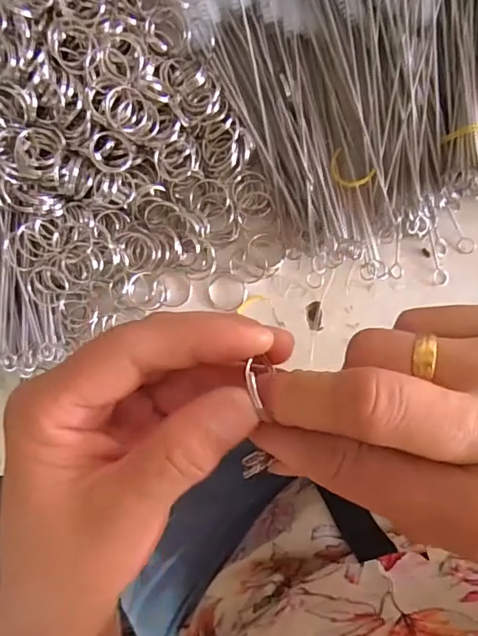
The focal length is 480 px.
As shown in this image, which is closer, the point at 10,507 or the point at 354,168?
the point at 10,507

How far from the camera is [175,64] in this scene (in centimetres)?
29.8

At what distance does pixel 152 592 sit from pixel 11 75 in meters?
0.384

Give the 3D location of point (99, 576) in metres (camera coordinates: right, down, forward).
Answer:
(-0.044, 0.082, 0.151)

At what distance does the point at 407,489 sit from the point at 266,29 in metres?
0.270

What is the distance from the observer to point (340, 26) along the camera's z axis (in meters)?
0.275

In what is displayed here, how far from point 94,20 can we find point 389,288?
238 mm

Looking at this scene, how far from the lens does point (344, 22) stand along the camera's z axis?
274 mm

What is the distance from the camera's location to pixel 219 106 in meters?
0.292

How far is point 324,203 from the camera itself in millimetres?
294

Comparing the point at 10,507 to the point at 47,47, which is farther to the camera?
the point at 47,47

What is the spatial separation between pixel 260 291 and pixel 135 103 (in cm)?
13.6

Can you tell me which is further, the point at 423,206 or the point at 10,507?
the point at 423,206

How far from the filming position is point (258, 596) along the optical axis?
0.300 metres

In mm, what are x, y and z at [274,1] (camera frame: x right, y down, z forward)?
(21, -184, 282)

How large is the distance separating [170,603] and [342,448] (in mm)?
332

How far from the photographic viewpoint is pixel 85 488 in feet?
0.478

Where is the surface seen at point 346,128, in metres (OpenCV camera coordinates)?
(0.064, -0.113, 0.290)

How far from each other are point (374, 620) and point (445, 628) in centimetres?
3.1

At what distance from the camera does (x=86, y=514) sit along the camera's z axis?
144 mm

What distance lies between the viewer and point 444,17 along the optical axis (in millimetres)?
269
